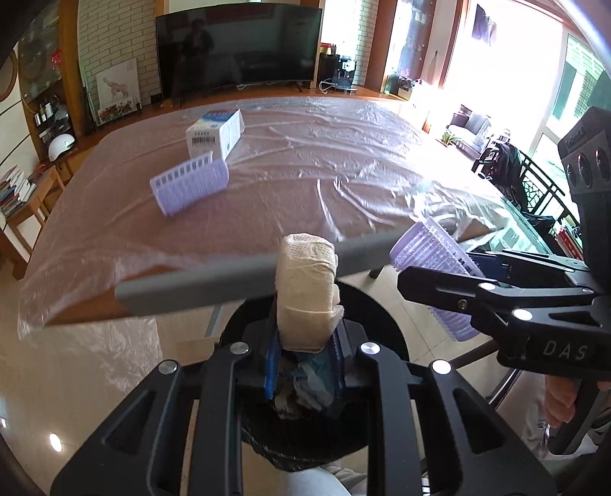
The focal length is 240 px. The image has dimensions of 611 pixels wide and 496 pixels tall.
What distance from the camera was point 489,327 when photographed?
0.221 ft

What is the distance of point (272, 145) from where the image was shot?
29.1 centimetres

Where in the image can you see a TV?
(239, 46)

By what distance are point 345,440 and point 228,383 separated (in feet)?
0.744

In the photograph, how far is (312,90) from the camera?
1.611 metres

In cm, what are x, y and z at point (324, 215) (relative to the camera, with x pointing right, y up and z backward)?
(1.9, 3.2, -21.0)

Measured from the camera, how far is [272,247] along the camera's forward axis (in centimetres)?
18.2

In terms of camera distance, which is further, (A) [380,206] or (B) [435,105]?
(B) [435,105]

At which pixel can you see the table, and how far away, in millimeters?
[344,183], 246 millimeters

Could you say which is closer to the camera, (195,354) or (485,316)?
(485,316)

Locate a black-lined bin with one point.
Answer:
(306,431)

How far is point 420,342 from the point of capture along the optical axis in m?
0.928

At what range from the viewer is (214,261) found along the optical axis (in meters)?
0.168

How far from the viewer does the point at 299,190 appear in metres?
0.231

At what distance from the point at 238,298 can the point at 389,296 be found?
3.405 feet

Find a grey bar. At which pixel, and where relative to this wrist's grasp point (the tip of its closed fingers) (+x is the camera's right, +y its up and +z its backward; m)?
(199, 282), offset (-0.066, 0.014, -0.009)

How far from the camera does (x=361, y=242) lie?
0.550 ft

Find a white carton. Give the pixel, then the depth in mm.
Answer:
[216,134], 228 mm

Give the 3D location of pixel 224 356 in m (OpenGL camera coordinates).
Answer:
(-0.027, -0.037, -0.072)

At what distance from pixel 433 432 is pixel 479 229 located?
0.917 feet

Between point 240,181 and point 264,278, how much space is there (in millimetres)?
128
